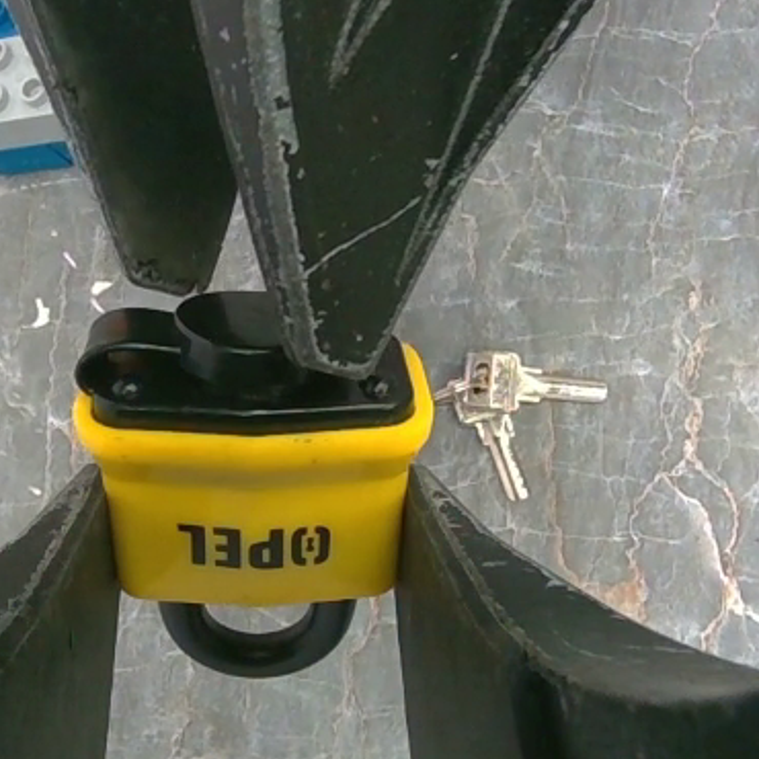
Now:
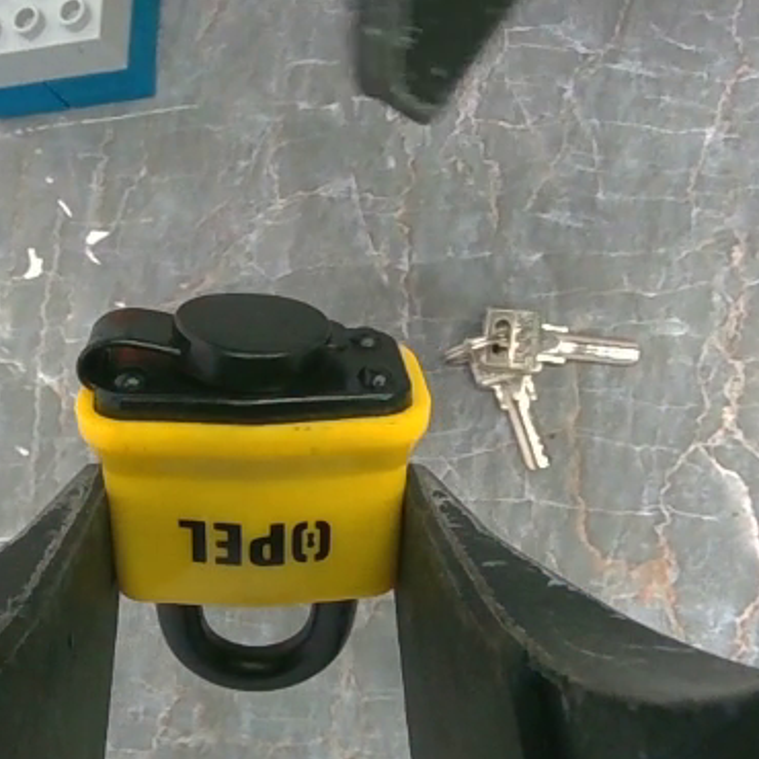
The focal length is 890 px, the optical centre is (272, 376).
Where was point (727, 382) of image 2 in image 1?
[687, 417]
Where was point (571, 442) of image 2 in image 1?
[547, 474]
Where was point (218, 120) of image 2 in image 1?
hidden
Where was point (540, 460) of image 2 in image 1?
[520, 492]
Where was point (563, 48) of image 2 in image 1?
[530, 109]
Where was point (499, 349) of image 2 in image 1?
[479, 391]
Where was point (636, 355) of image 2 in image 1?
[605, 394]
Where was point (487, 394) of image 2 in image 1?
[469, 432]
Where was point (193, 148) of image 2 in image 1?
hidden
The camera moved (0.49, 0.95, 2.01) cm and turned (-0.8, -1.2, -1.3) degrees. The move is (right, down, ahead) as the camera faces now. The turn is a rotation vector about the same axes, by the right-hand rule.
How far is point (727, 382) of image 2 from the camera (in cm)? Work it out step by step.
In image 1: (687, 417)
Lens distortion: small
With the camera's turn undone = (687, 417) rotated by (0.8, 1.2, 1.3) degrees = (709, 415)
Shift in y = 415 - 382 = 33 px
Pixels from centre = 415 - 376 = 39 px
Depth = (focal length × move down - pixels from centre × move ahead) / shift = (890 × 0.95 - 39 × 2.01) / 33 = (845.5 - 78.39) / 33 = 767.11 / 33 = 23.2 cm
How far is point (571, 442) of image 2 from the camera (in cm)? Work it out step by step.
In image 1: (547, 474)
Lens distortion: small
With the camera's turn undone = (547, 474) rotated by (0.8, 1.2, 1.3) degrees = (565, 469)
Shift in y = 469 - 442 = 27 px
Pixels from centre = 469 - 376 = 93 px
Depth = (focal length × move down - pixels from centre × move ahead) / shift = (890 × 0.95 - 93 × 2.01) / 27 = (845.5 - 186.93) / 27 = 658.57 / 27 = 24.4 cm
